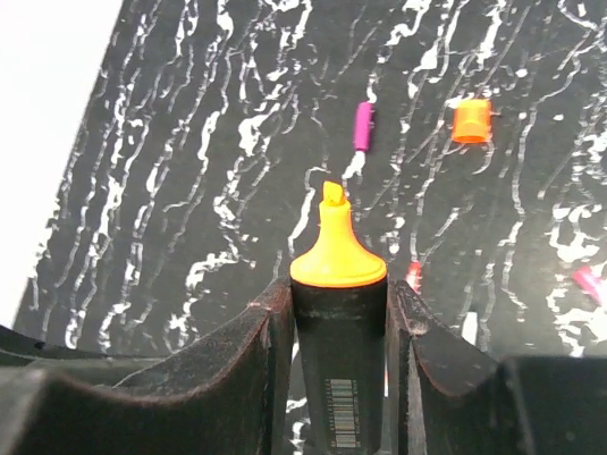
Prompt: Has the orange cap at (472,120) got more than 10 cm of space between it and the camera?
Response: Yes

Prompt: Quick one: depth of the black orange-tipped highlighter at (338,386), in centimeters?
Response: Depth: 15.2 cm.

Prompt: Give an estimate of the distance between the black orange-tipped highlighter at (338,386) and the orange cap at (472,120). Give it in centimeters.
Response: Roughly 28.3 cm in a straight line.

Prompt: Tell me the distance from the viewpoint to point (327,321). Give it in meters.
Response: It's 0.139 m away.

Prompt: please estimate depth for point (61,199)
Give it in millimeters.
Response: It's about 629 mm away.

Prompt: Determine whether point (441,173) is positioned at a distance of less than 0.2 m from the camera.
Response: No

